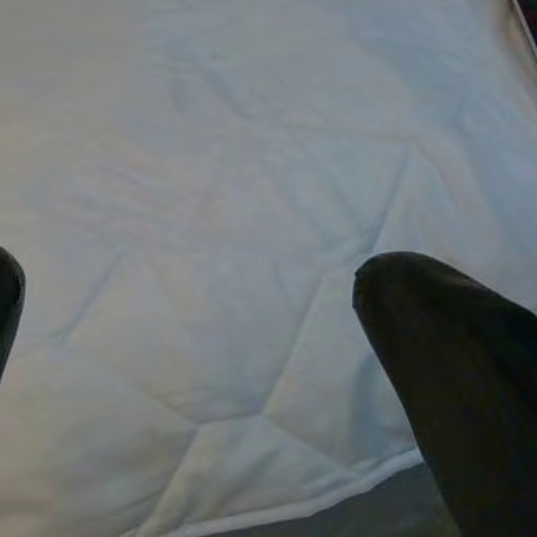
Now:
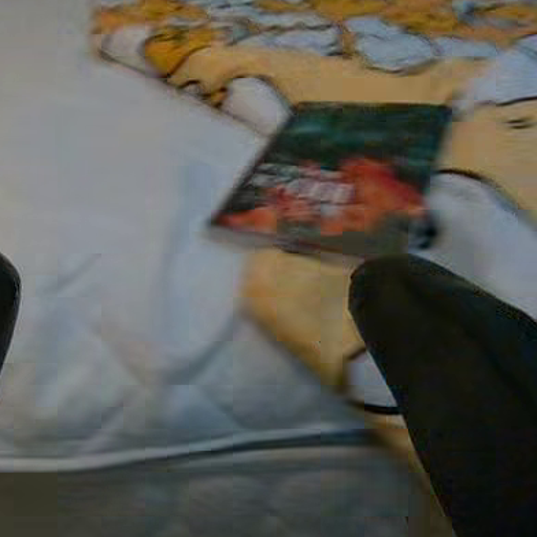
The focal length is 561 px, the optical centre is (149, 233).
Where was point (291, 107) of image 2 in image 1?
out of view
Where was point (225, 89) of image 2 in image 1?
out of view
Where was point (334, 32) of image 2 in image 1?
out of view
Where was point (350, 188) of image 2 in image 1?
out of view
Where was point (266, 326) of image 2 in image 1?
out of view
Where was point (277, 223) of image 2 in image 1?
out of view
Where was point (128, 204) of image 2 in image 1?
[376, 125]
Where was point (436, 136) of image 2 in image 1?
out of view
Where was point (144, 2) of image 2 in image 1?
out of view
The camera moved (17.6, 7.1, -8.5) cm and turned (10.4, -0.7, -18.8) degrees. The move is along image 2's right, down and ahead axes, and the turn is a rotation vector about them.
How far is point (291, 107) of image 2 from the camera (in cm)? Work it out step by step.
Same point in image 1: out of view, so can't triangulate
Depth ≈ 53.3 cm
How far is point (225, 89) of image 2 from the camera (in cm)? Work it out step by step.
Same point in image 1: out of view, so can't triangulate
Depth ≈ 58.9 cm
